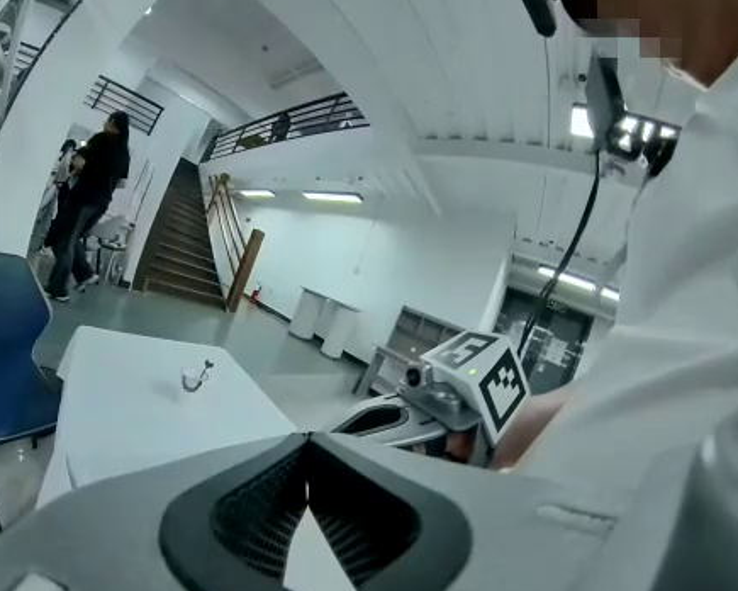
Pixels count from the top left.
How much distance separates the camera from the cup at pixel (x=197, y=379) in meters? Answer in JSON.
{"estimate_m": 0.56}
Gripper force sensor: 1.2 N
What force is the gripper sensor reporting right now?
The gripper force sensor reads 1.2 N.
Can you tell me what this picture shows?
It shows a bright indoor space with a staircase and an upper railing, a white table with a small cup on it, people standing at the left, and gripper equipment in the foreground beside someone in white.
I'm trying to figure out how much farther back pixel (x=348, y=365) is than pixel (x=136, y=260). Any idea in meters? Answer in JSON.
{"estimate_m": 1.26}
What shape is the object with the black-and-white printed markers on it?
It is shaped like a box or cube with flat faces.
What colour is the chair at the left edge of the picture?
Dark blue
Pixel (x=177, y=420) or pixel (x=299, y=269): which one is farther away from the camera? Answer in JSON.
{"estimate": "pixel (x=299, y=269)"}
